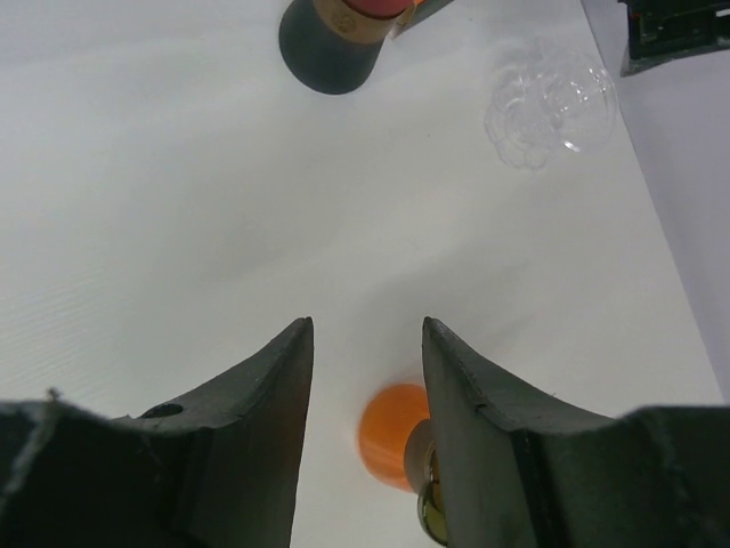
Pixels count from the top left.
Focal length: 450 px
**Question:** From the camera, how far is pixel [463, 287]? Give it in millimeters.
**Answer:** About 446 millimeters.

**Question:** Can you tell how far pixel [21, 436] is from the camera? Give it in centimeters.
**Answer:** Somewhere near 3 centimeters.

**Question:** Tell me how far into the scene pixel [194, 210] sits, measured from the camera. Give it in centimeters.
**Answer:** The depth is 35 centimeters.

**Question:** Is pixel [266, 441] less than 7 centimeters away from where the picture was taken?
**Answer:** No

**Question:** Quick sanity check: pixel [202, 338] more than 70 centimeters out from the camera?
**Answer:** No

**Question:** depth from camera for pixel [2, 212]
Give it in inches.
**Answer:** About 12 inches.

